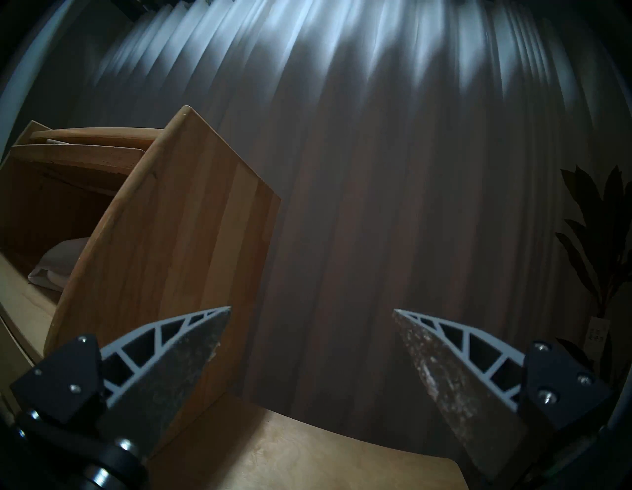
Of the point at (501, 359) and the point at (233, 257), which sits deeper in the scene? The point at (233, 257).
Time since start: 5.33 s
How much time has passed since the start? 5.33 s
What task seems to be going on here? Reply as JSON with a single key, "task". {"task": "unclear; the gripper is open and holding nothing"}
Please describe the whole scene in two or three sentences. An open two-fingered gripper reaches into a dimly lit room, with nothing between its fingers. On the left is a wooden piece of furniture with an open compartment holding something pale, and a light wooden surface runs along the bottom. Long curtains hang across the background, and a dark leafy plant stands at the right edge.
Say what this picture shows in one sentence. It shows an open gripper in a dim room with wooden furniture on the left, curtains behind and a leafy plant on the right.
